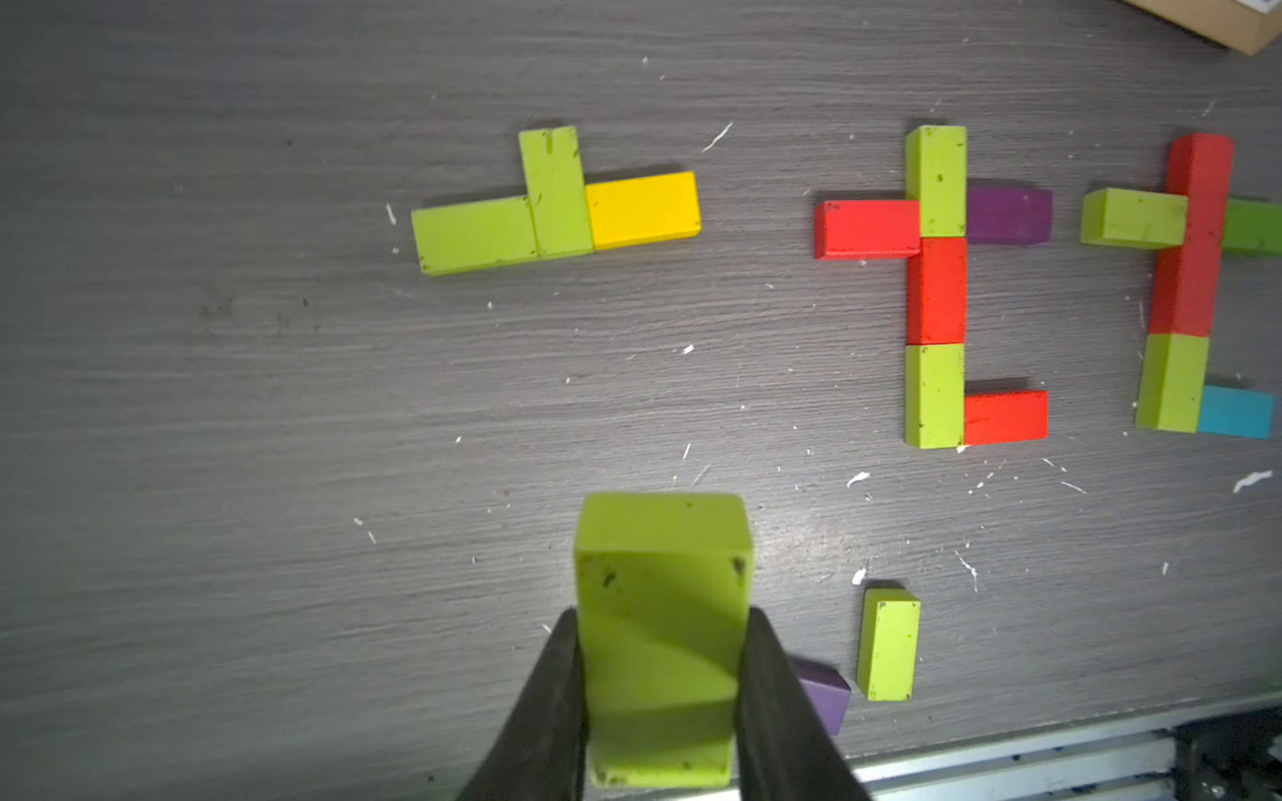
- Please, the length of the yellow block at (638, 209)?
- 5.9cm
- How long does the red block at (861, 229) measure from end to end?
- 6.1cm
